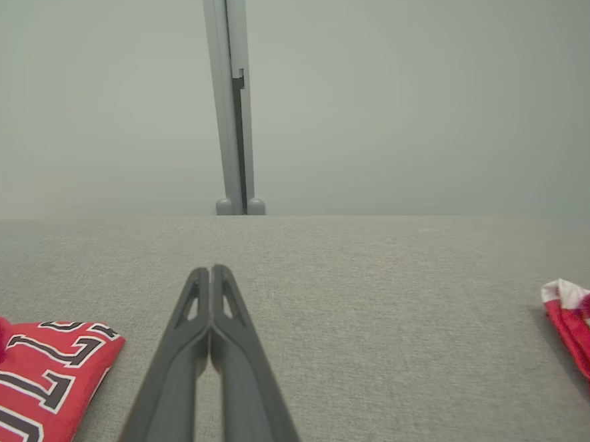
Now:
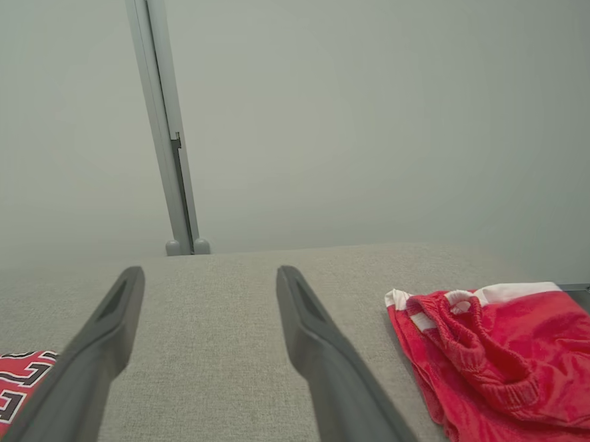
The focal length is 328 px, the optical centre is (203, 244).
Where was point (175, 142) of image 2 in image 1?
[237, 81]
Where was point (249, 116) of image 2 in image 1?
[330, 49]
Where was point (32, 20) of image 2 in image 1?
out of view
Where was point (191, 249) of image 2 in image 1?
[244, 210]
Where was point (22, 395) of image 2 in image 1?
[70, 378]
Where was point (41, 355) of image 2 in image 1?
[89, 327]
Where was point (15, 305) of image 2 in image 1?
[56, 261]
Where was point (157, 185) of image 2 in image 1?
[211, 133]
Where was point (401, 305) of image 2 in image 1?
[570, 303]
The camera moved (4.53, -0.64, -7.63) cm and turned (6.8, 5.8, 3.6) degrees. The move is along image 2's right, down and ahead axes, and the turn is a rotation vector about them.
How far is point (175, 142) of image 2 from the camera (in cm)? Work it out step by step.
Same point in image 1: (237, 81)
Lens distortion: small
Corrected for the turn = (237, 81) rotated by (-6.8, -5.8, -3.6) degrees = (194, 127)
Shift in x = 194 − 175 = 19 px
Pixels from centre = 194 − 203 = -9 px
Depth = (focal length × move right − pixels from centre × move ahead) / shift = (328 × 4.53 − (-9) × (-7.63)) / 19 = (1485.84 − 68.67) / 19 = 1417.17 / 19 = 74.6 cm
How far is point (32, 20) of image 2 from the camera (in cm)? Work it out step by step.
Same point in image 1: out of view, so can't triangulate
Estimated depth ≈ 65.9 cm
